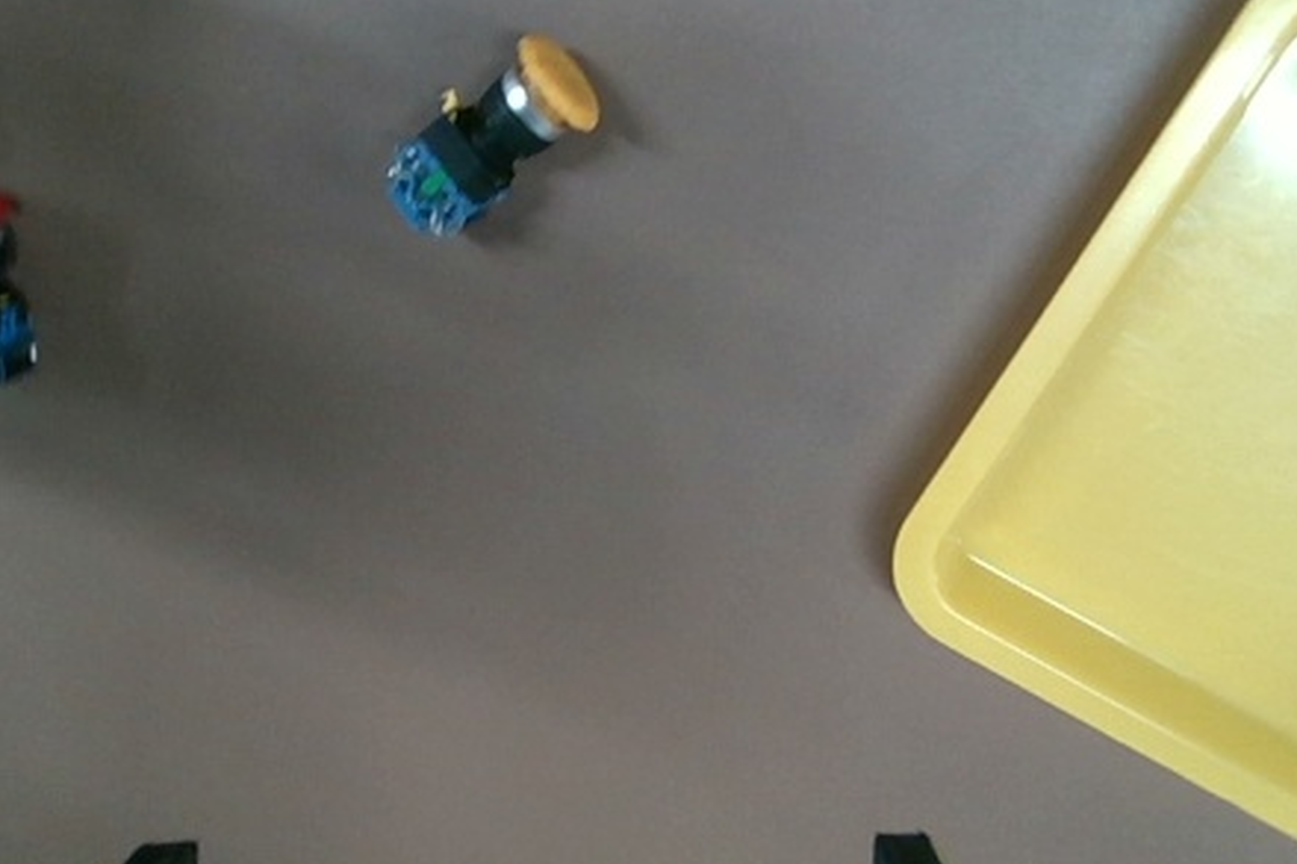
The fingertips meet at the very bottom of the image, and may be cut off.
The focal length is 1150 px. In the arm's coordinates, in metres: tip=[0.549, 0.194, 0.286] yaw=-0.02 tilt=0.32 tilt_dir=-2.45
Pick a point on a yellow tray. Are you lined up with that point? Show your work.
Yellow tray: at (1239, 511)
Where the gripper would land: (763, 361)
Gap right in the image ≈ 0.172 m
Gap up in the image ≈ -0.048 m
Image right, in the arm's axes = (cos(yaw), sin(yaw)) = (cos(-0.02), sin(-0.02)) = (1.000, -0.020)
Image up, in the arm's axes = (-sin(yaw), cos(yaw)) = (0.020, 1.000)
Move = gap right * image right + gap up * image up = 0.172 * (1.000, -0.020) + (-0.048) * (0.020, 1.000) = (0.171, -0.051) m
New position = tip + move = (0.549, 0.194) + (0.171, -0.051) = (0.720, 0.143) m
Length of the move = sqrt(0.171^2 + (-0.051)^2) = 0.178 m
Lined up (within 0.02 m)? 0.178 >= 0.02, so no
